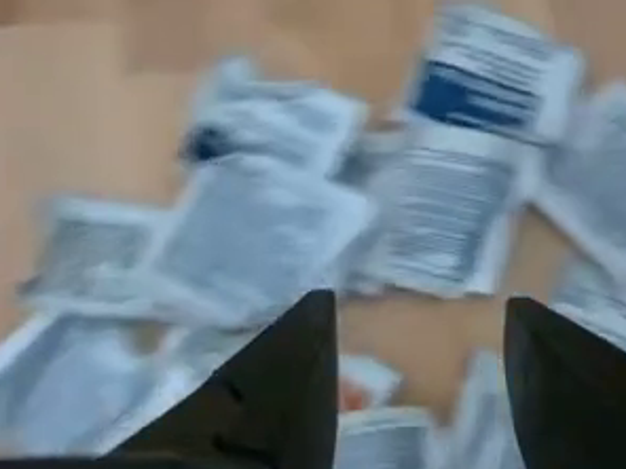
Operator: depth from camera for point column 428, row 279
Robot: 190 millimeters
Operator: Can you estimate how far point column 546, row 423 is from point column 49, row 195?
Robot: 159 millimeters
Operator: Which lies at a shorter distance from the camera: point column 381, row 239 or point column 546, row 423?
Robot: point column 546, row 423
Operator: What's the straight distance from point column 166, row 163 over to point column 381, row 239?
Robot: 67 millimeters
